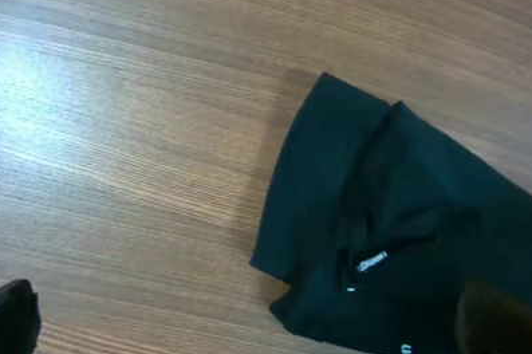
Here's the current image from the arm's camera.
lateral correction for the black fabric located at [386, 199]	right
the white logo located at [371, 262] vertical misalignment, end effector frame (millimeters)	down: 188
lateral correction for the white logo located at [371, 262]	right
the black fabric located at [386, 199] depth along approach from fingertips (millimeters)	260
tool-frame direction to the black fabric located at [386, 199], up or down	down
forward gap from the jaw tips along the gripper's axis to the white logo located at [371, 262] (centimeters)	23.2
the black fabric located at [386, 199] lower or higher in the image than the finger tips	higher
